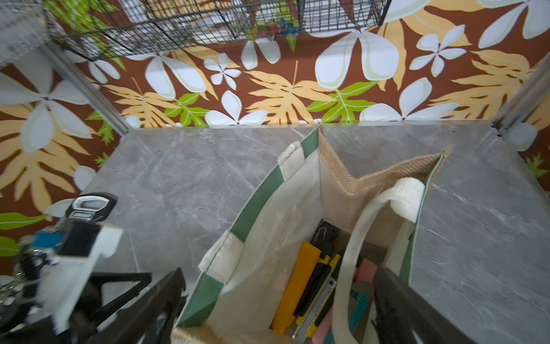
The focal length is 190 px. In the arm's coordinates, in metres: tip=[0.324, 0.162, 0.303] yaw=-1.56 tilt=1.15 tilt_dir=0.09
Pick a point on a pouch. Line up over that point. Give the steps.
Pouch: pixel (276, 214)
Spot straight below the gripper: (305, 321)
Offset right in the picture ≈ -0.021 m
Offset up in the picture ≈ 0.101 m
Picture right, in the arm's axes = (cos(yaw), sin(yaw)) = (cos(-1.56), sin(-1.56)) = (0.011, -1.000)
Picture up, in the arm's axes = (-sin(yaw), cos(yaw)) = (1.000, 0.011)
Move = offset right × picture right + offset up × picture up = -0.021 × (0.011, -1.000) + 0.101 × (1.000, 0.011) = (0.101, 0.022) m
Target = tip + move = (0.324, 0.162) + (0.101, 0.022) = (0.425, 0.184) m
Length of the move = √(0.101² + 0.022²) = 0.103 m
Lined up before the move (within 0.02 m)? 0.103 ≥ 0.02, so no
